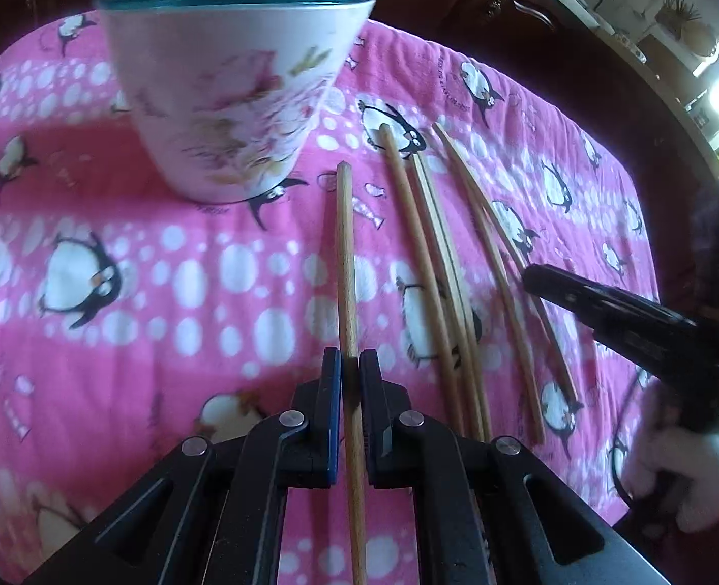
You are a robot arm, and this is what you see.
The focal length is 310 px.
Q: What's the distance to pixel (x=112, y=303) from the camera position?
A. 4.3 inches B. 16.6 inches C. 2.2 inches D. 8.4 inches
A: A
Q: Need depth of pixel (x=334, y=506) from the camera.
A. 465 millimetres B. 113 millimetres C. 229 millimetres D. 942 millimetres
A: B
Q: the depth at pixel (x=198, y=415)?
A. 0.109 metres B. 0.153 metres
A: A
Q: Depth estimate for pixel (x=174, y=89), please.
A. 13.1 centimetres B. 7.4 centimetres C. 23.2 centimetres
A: B
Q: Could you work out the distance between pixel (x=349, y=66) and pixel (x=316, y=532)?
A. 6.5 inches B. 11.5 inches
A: B
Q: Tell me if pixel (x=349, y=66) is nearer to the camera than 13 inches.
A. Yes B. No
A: A
